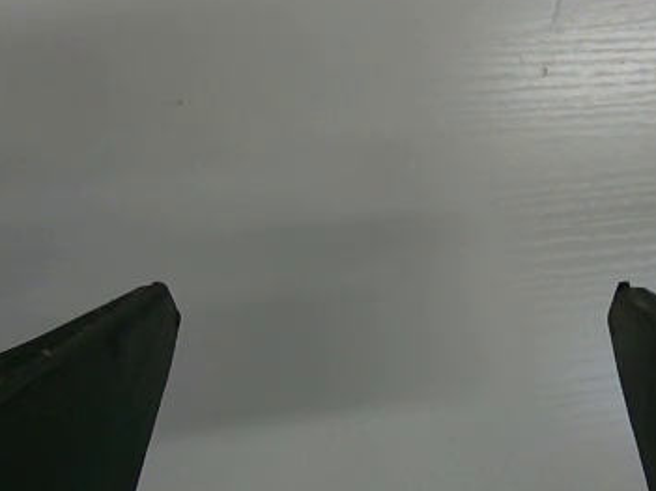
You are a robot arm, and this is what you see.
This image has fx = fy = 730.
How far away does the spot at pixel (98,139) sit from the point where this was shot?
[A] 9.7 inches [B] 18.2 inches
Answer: [A]
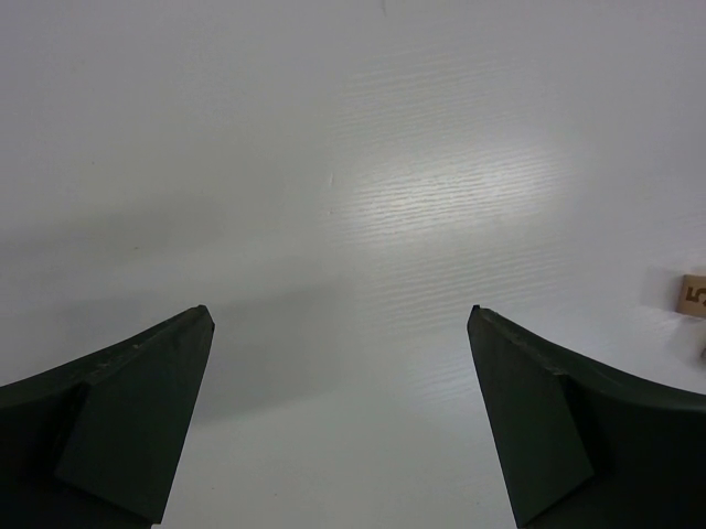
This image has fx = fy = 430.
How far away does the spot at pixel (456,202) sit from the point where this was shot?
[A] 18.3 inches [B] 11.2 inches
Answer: [B]
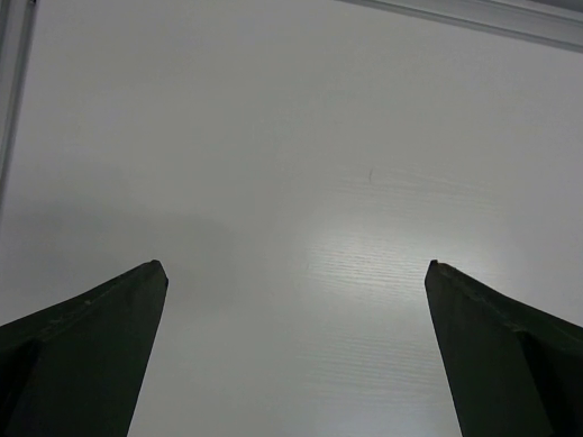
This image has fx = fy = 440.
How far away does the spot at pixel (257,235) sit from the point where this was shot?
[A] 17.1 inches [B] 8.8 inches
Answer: [A]
